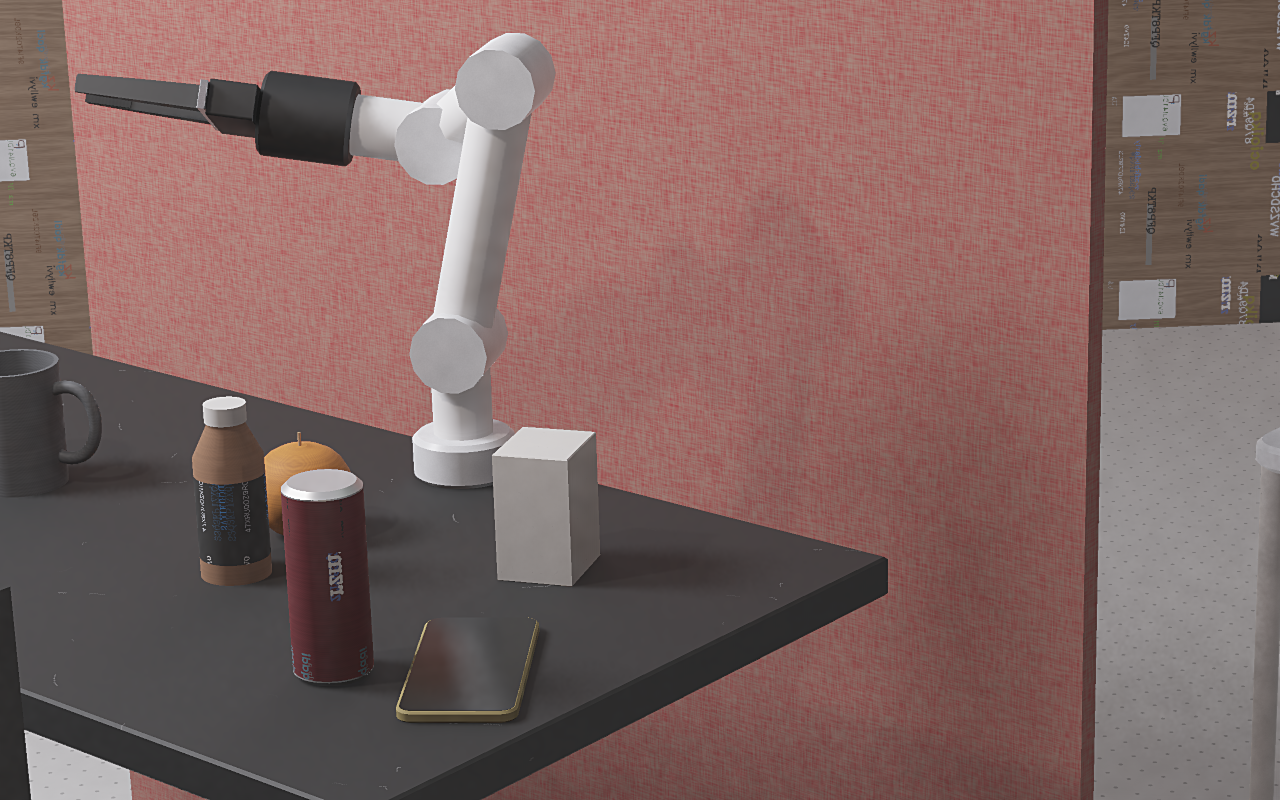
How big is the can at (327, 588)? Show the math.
Actual size ≈ 14.0 cm
Endpoints: (320, 469), (333, 685)
Apparent size = √((333 − 320)² + (685 − 469)²) = 216 px
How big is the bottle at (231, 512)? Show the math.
Actual size ≈ 13.5 cm
Endpoints: (223, 397), (237, 585)
Apparent size = √((237 − 223)² + (585 − 397)²) = 189 px
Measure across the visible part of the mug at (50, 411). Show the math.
Actual size ≈ 10.8 cm
Endpoints: (50, 490), (51, 353)
Apparent size = √((51 − 50)² + (490 − 353)²) = 137 px
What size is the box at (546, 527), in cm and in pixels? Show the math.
Actual size ≈ 11.1 cm
Endpoints: (543, 428), (548, 584)
Apparent size = √((548 − 543)² + (584 − 428)²) = 156 px
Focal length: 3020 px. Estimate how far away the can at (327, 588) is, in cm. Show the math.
Depth = focal length × actual size ÷ apparent size = 3020 × 14.0 ÷ 216 = 195.7 cm
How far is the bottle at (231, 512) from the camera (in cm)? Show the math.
Depth = focal length × actual size ÷ apparent size = 3020 × 13.5 ÷ 189 = 215.7 cm
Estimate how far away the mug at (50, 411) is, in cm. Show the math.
Depth = focal length × actual size ÷ apparent size = 3020 × 10.8 ÷ 137 = 238.1 cm
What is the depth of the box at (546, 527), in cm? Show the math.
Depth = focal length × actual size ÷ apparent size = 3020 × 11.1 ÷ 156 = 214.9 cm
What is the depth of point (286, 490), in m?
1.933
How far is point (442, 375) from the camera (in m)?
2.303
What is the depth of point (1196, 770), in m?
3.662
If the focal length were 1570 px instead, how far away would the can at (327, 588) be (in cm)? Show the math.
Depth = focal length × actual size ÷ apparent size = 1570 × 14.0 ÷ 216 = 101.8 cm
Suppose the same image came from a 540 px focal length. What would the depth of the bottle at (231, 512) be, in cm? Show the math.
Depth = focal length × actual size ÷ apparent size = 540 × 13.5 ÷ 189 = 38.6 cm
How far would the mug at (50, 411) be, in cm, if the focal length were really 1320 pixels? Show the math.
Depth = focal length × actual size ÷ apparent size = 1320 × 10.8 ÷ 137 = 104.1 cm
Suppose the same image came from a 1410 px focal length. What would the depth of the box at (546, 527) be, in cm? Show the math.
Depth = focal length × actual size ÷ apparent size = 1410 × 11.1 ÷ 156 = 100.3 cm
